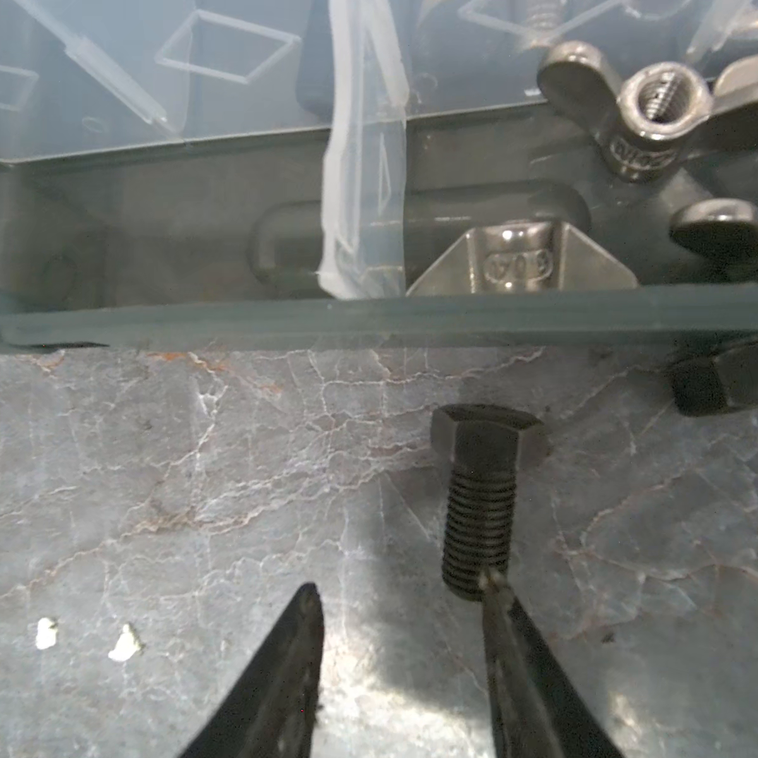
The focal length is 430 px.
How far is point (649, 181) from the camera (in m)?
0.109
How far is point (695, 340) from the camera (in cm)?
10.3
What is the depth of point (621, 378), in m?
0.108
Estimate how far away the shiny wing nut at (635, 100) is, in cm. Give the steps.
True span ~ 3.3 cm
Edges: (581, 41), (683, 152)
Apparent span = sqrt((683 - 581)**2 + (152 - 41)**2) = 151 px
Depth = focal length * true span / apparent span = 430 * 3.3 / 151 = 9.4 cm
